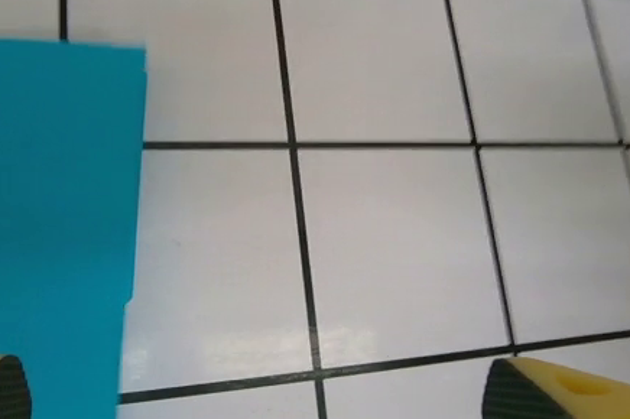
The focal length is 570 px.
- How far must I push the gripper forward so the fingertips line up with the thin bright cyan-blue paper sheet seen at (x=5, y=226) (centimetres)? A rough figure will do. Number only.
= 12
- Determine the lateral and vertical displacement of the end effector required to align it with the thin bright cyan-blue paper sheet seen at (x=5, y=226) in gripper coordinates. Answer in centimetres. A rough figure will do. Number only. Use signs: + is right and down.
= -9, 4
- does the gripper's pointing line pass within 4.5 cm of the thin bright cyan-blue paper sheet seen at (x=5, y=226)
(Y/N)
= N.
